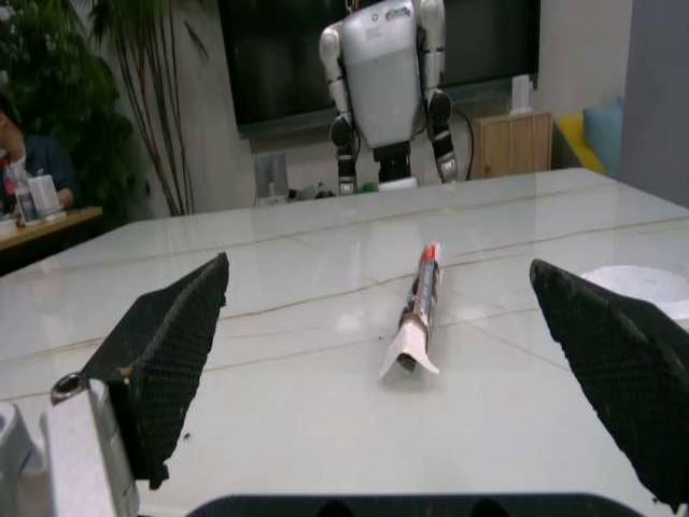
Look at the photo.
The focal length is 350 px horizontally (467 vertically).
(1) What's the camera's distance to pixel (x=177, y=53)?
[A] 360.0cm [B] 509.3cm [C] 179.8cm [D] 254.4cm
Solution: [D]
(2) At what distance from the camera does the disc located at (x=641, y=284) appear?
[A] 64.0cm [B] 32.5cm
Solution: [B]
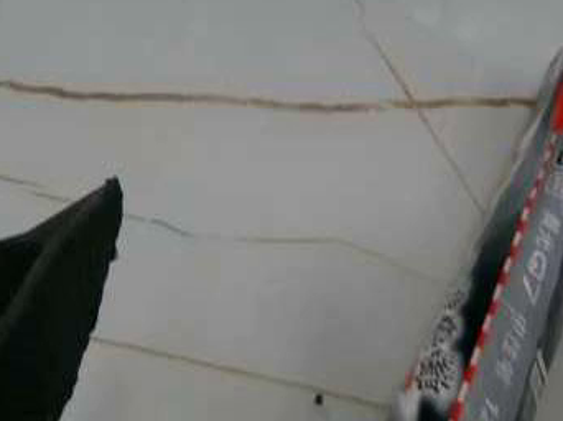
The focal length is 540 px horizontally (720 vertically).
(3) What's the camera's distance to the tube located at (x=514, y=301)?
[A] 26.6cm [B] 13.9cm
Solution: [B]
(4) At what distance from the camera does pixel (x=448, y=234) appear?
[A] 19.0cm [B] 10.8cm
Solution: [A]
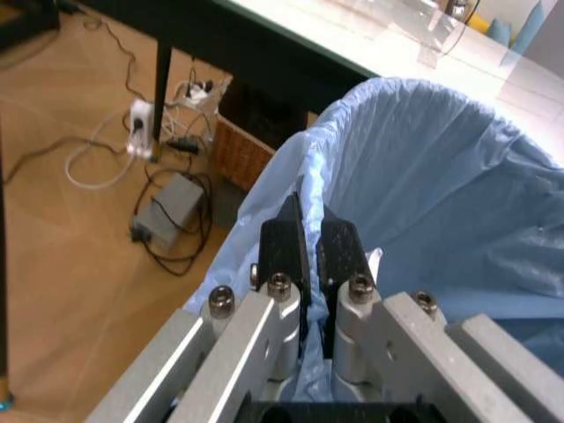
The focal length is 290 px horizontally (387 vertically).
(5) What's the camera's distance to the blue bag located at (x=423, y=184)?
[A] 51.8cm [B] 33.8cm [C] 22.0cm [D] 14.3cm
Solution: [C]
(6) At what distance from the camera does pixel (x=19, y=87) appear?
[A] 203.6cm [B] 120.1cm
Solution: [B]
